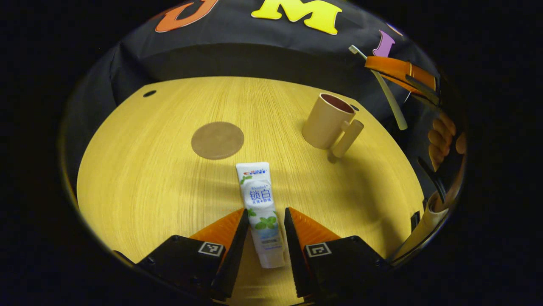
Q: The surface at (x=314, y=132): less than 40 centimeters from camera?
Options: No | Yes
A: Yes
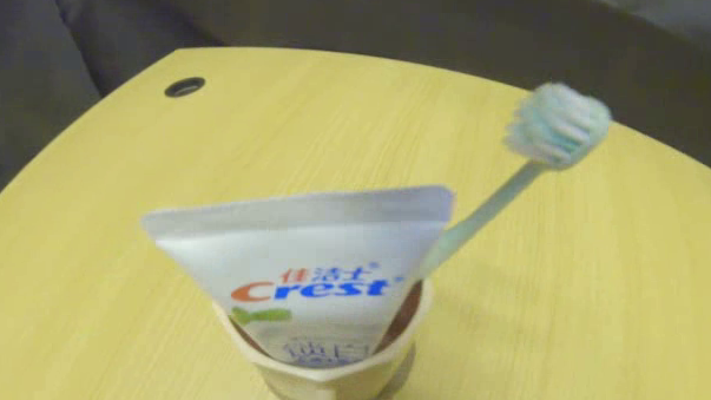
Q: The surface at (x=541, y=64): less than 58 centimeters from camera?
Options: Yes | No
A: Yes
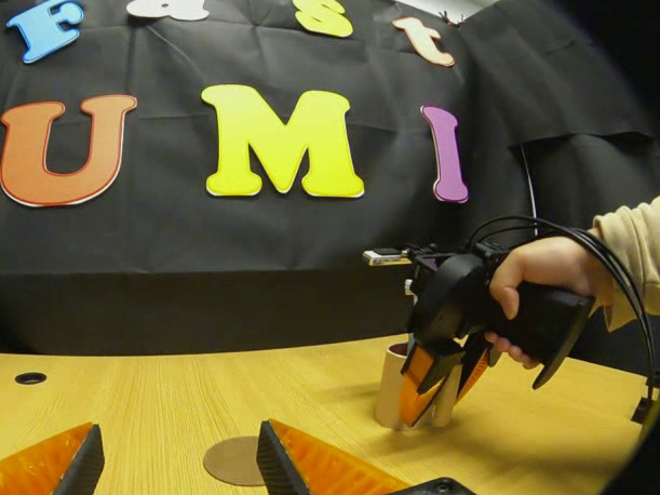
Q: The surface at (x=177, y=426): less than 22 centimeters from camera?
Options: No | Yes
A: No
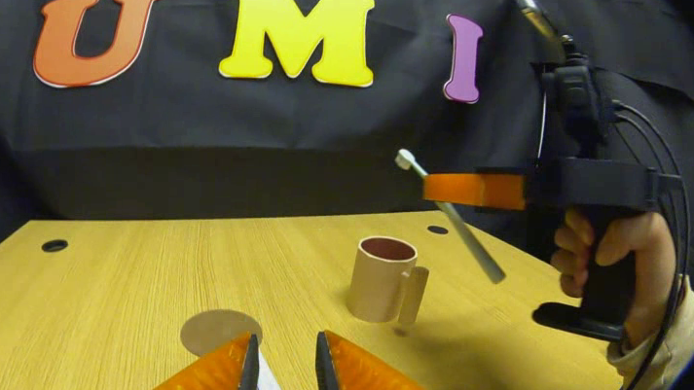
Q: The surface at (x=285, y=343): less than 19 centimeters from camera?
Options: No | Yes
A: No
